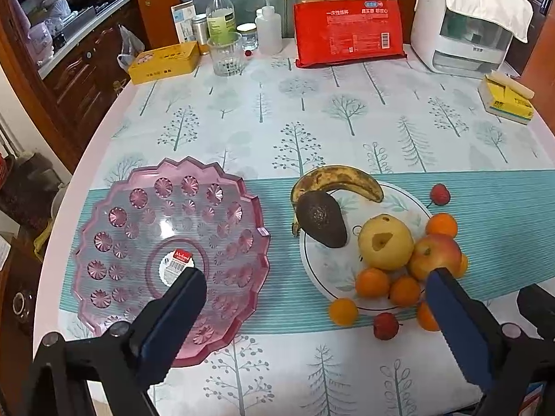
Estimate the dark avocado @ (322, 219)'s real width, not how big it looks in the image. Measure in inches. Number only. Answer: 2.2
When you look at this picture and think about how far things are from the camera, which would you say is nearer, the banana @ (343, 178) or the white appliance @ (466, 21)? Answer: banana
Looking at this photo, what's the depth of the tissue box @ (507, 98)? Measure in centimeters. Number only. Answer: 52.8
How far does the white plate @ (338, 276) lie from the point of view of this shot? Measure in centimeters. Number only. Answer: 35.0
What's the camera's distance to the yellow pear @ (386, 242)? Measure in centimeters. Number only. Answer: 32.1
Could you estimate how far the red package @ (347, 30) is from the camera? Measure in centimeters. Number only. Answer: 56.9
